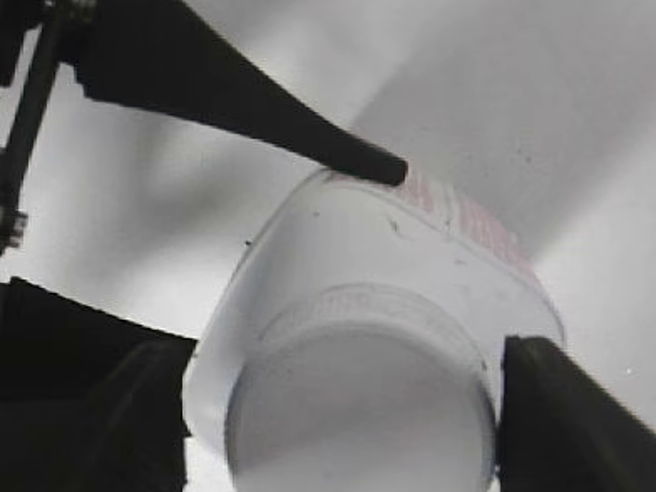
How far off is the cap @ (360, 449) from whoever took this picture? I need it in metres.

0.115 metres or so.

How far off is the spot at (81, 39) from whoever took this picture? I need it in metres.

0.139 metres or so.

How far off is the spot at (464, 250) from whoever took this picture? I need it in metres.

0.140 metres or so.

How far off is the spot at (507, 4) from whoever took this picture? I need it in metres.

0.222 metres or so.

How far off is the spot at (235, 374) from whoever took this picture? I need it in metres.

0.144 metres or so.

How far off is the spot at (99, 233) from whoever took this picture? I need it in metres.

0.255 metres or so.

What distance is the spot at (429, 184) from the camera at? I need it in metres.

The camera is 0.183 metres from the spot at (429, 184).

